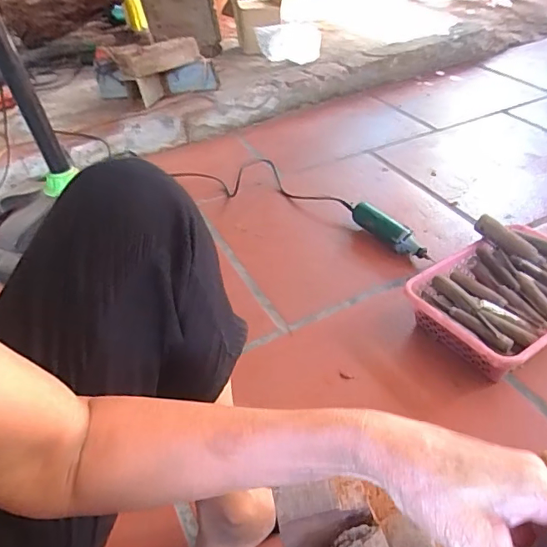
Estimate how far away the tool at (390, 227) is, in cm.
101.3
